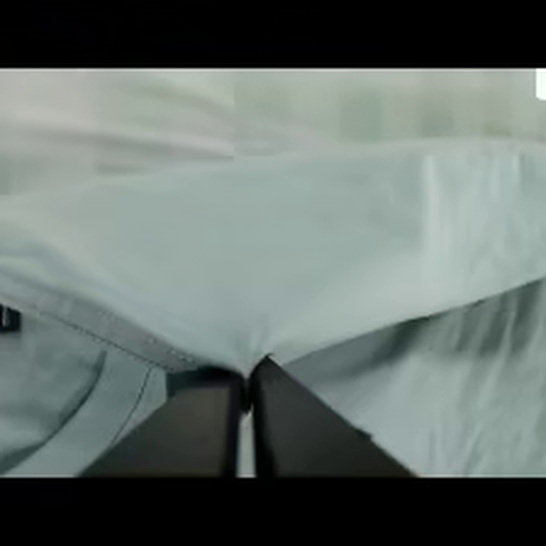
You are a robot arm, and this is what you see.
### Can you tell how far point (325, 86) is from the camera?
It's 36.2cm away.

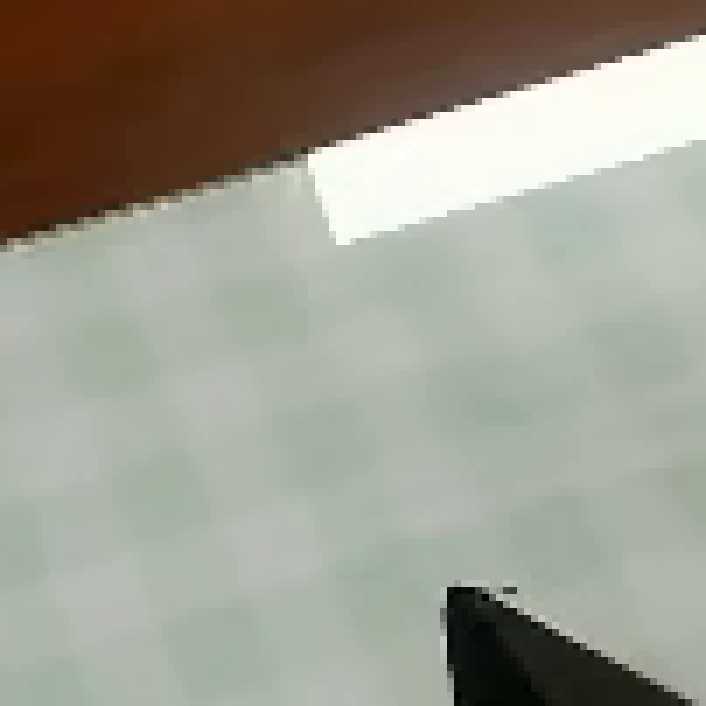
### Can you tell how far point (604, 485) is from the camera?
It's 74.7cm away.

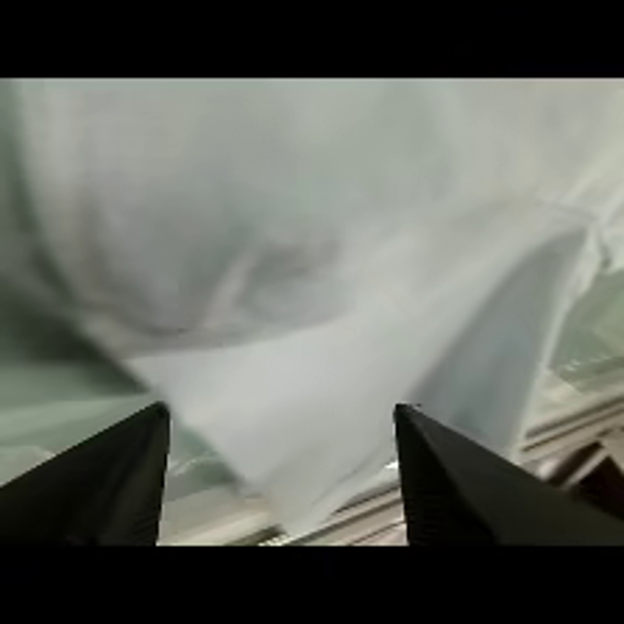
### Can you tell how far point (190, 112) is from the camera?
It's 12.2cm away.

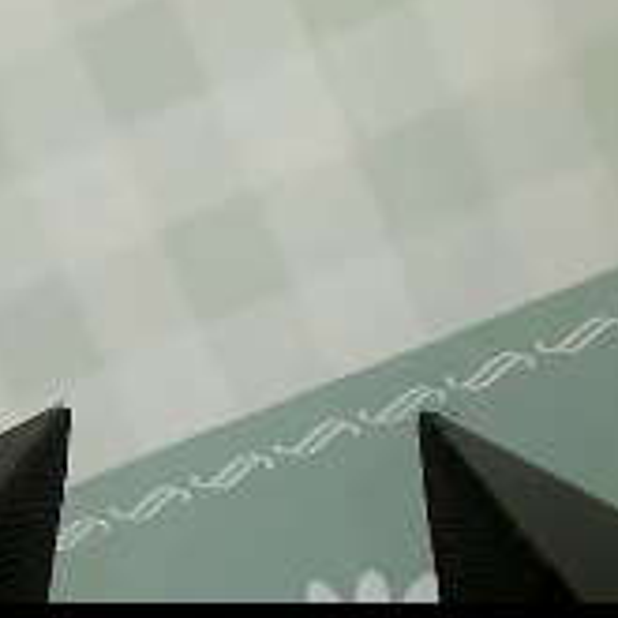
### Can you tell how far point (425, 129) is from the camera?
It's 32.5cm away.

